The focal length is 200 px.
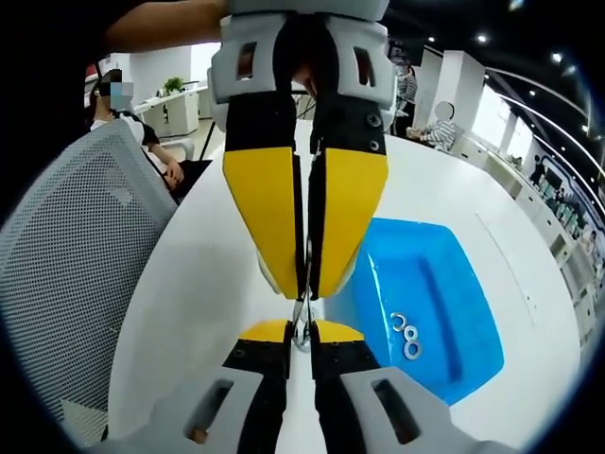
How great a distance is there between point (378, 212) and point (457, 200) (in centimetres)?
26.1

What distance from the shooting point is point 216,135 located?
2.451 meters

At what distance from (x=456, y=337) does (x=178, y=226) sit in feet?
1.103

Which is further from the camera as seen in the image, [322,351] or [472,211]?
[472,211]

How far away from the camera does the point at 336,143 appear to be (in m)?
0.055

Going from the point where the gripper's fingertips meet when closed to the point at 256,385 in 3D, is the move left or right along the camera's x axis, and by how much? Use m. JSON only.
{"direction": "left", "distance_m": 0.019}

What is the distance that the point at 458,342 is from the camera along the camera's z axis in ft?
0.424

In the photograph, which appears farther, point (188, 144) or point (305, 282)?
point (188, 144)

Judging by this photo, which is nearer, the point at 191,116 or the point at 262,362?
the point at 262,362

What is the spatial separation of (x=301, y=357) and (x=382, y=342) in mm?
64

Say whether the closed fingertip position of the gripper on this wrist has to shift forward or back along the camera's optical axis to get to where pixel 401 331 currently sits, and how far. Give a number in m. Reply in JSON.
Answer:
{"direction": "forward", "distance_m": 0.023}

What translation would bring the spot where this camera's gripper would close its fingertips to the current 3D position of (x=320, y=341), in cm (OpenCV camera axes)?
(0.4, -1.1, -4.5)

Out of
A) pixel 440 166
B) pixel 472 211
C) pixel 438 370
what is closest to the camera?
pixel 438 370

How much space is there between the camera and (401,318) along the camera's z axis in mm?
156

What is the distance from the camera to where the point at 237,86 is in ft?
0.173

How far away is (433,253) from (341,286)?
7.62 inches

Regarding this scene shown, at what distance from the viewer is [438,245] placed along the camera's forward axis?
0.627 feet

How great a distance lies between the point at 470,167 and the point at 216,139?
9.076 ft

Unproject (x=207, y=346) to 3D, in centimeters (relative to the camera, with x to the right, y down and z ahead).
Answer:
(-7.6, 9.2, 12.5)

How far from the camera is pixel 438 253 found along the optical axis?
0.630ft

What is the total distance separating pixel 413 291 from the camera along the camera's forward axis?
0.593ft

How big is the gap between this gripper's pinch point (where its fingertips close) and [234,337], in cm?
6.4

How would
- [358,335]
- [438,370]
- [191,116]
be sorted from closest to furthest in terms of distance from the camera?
[358,335]
[438,370]
[191,116]

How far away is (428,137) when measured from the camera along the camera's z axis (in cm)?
160.3

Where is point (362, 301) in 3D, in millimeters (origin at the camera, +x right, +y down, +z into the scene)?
(48, 57, 151)

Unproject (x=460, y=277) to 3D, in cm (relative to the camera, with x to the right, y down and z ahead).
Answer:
(16.0, 4.7, 15.3)

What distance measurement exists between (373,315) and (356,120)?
122 mm
